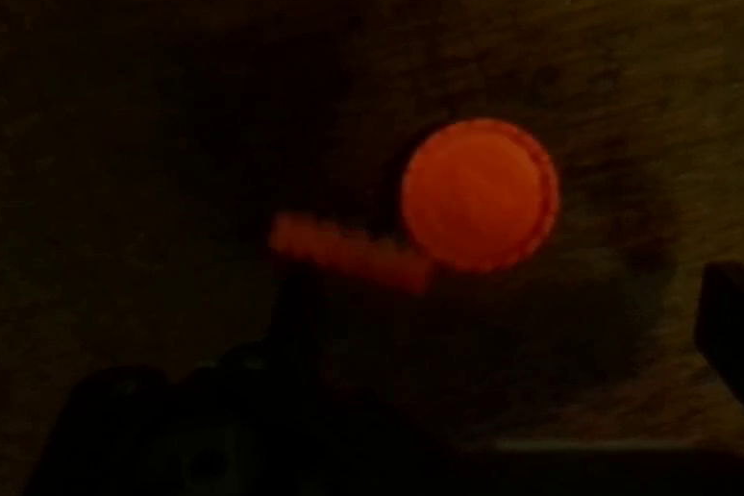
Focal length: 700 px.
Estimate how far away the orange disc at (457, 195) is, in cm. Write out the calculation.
True span ≈ 3.3 cm
Opposite edges: (402, 195), (558, 195)
Span in pixels = 558 - 402 = 156 px
Distance from the camera = focal length × true span / span in pixels = 700 × 3.3 / 156 = 14.8 cm
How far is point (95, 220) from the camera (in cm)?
14.2
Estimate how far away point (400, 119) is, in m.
0.140
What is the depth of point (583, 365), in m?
0.181
